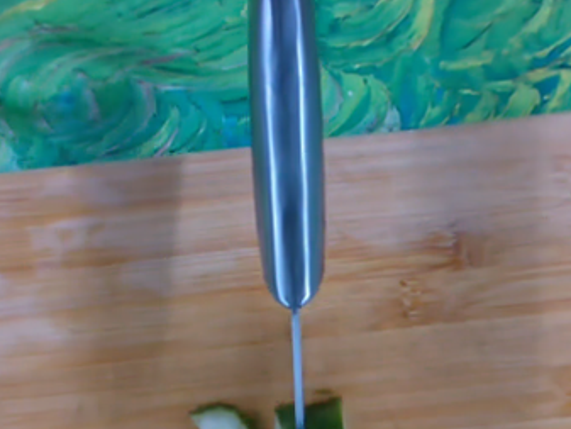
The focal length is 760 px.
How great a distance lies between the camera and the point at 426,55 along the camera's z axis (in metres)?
0.337

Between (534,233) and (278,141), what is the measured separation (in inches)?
6.82

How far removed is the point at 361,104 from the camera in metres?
0.335

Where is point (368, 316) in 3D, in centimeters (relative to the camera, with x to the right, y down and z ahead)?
(3.3, 4.1, 30.6)

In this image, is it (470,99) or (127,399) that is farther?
(470,99)

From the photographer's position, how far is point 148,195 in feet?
1.034

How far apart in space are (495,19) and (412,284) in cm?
12.4

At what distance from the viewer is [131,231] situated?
31.3 cm

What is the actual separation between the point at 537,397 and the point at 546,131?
10.8 centimetres

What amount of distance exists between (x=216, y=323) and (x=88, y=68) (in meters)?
0.124

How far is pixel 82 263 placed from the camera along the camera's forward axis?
31.2cm

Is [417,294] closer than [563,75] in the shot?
Yes

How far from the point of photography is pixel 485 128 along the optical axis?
0.315 meters

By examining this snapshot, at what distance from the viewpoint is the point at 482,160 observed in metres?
0.313

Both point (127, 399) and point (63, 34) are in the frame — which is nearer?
point (127, 399)

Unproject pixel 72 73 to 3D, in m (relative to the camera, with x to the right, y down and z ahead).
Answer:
(-0.091, -0.060, 0.335)

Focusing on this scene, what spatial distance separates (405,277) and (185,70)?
131 millimetres

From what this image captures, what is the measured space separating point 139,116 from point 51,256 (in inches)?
2.79

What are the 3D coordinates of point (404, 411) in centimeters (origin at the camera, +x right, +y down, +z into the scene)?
(4.7, 7.8, 30.0)

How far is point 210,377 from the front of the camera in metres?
0.304

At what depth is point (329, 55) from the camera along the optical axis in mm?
339
